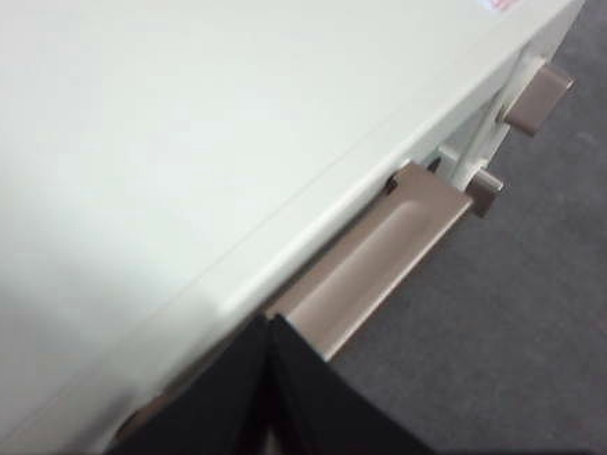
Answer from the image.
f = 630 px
Which one is more distant from the lens: the spot at pixel x=586, y=57 or the spot at pixel x=452, y=44? Reply in plain English.
Answer:
The spot at pixel x=586, y=57 sits farther back.
How much distance separates the camera from the bar handle seen at x=368, y=266? Use millimetres. Reply in plain English.
Answer:
Around 199 millimetres.
how much deeper in the frame is the spot at pixel x=563, y=281 than the spot at pixel x=65, y=13
Use millimetres. Reply in plain English.
Answer:
It's 214 millimetres deeper.
camera distance: the spot at pixel x=577, y=100 less than the spot at pixel x=100, y=64?
Answer:
no
depth from camera for the spot at pixel x=598, y=425
Use millimetres. Reply in plain English.
Answer:
About 385 millimetres from the camera.
How far would I have to move to get from the spot at pixel x=586, y=57 to the spot at pixel x=577, y=100 in a straight line? Use millimetres. Reply in plain English.
Answer:
Approximately 65 millimetres.
